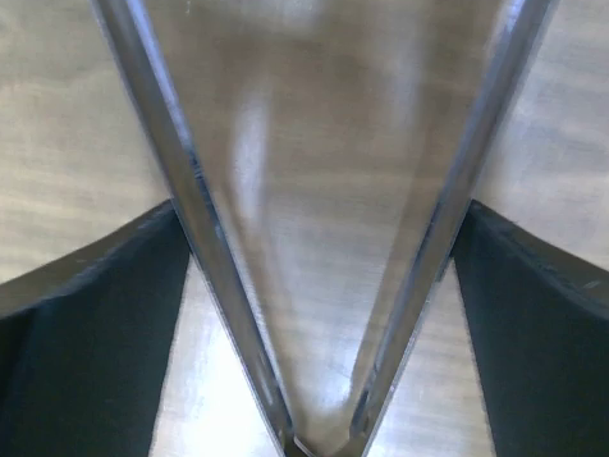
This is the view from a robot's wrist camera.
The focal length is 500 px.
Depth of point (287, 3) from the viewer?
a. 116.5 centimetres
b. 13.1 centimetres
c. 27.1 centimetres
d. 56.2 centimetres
b
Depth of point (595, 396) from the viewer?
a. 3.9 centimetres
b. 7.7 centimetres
b
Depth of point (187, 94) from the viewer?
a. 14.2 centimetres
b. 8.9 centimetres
a
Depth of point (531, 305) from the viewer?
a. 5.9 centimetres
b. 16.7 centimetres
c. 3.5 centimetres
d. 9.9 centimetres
d
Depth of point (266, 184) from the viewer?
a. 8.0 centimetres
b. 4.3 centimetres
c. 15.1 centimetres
c
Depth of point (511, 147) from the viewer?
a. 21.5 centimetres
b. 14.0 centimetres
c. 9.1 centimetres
b
